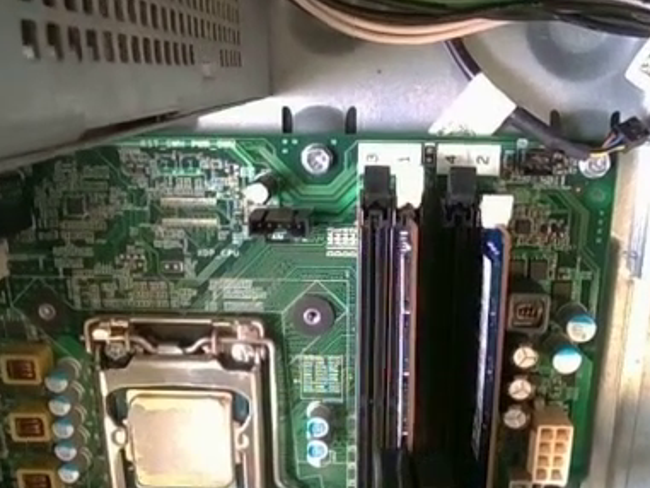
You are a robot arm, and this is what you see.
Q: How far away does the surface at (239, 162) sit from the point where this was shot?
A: 180 millimetres.
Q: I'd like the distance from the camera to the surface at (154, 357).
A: 191 millimetres.
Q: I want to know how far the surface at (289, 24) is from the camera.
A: 179 millimetres.
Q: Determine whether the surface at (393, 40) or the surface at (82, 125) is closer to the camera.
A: The surface at (82, 125).
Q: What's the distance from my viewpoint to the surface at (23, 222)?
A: 186 millimetres.
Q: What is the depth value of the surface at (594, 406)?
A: 202 millimetres.
